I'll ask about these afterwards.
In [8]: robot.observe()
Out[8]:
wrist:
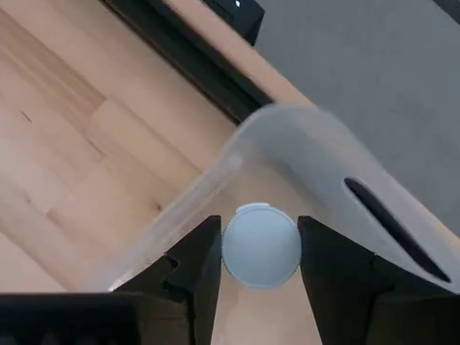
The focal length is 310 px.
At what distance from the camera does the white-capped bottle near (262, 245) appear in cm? About 9.7 cm
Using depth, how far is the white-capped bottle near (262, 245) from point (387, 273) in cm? About 4.0 cm
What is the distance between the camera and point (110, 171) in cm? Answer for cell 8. About 17.4 cm
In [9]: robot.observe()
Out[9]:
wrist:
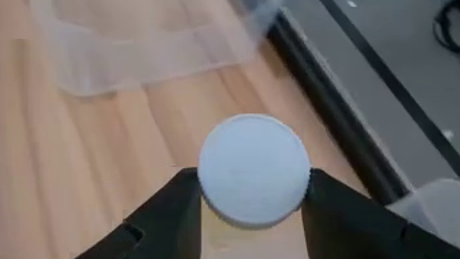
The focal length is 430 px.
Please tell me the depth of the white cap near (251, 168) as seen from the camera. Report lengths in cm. About 10.3 cm
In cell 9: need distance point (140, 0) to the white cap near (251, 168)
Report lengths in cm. About 34.4 cm
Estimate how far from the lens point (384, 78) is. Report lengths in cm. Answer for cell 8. About 95.6 cm
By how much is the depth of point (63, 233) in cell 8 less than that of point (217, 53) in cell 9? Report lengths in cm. 18.9 cm
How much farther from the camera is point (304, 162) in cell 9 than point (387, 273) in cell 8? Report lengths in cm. 4.1 cm
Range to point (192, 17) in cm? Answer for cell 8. About 16.5 cm
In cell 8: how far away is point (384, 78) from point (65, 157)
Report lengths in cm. About 101.2 cm
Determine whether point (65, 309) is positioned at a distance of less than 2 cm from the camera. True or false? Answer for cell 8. False
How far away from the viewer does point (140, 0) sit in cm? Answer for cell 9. About 40.7 cm
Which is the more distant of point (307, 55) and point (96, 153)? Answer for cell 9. Point (307, 55)
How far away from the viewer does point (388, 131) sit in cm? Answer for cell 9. About 153.6 cm
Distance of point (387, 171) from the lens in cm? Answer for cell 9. About 32.7 cm
